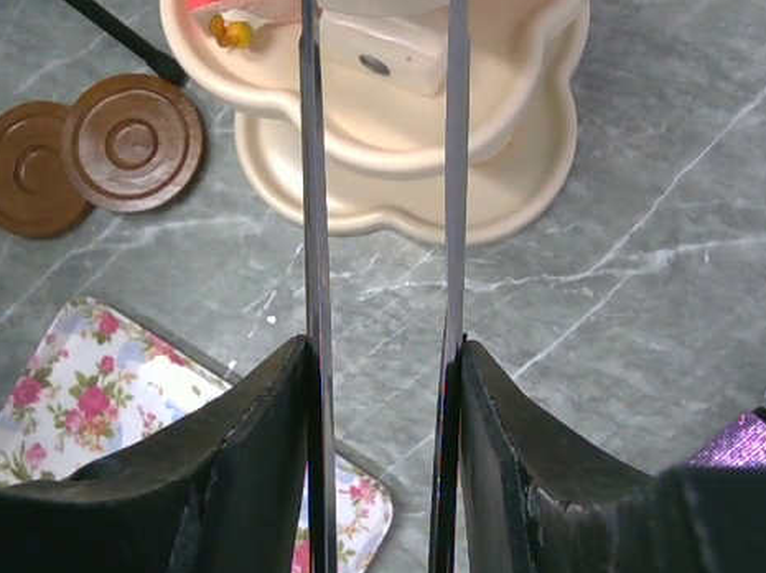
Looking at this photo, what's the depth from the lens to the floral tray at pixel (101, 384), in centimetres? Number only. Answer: 49.5
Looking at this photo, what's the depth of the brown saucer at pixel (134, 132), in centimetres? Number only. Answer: 49.7
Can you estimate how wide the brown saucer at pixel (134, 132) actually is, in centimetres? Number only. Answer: 11.2
